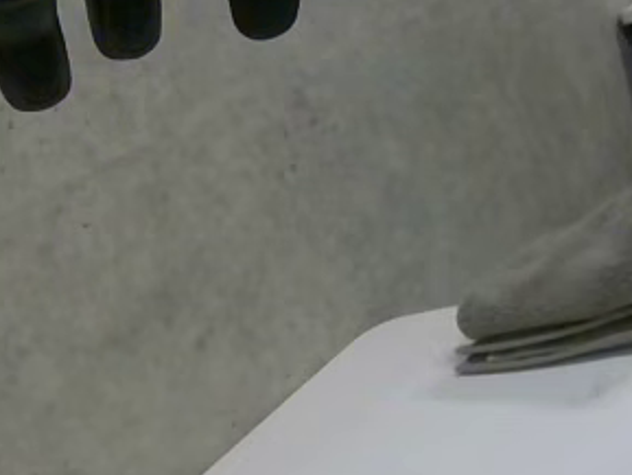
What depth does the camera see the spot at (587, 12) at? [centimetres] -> 164.0 centimetres.
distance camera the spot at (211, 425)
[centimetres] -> 84.2 centimetres.
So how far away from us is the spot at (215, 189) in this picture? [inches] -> 36.0 inches.
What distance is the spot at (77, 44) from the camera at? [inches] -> 32.8 inches.
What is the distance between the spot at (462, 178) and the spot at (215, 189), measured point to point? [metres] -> 0.457 metres.
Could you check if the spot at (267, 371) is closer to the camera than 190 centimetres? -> Yes.
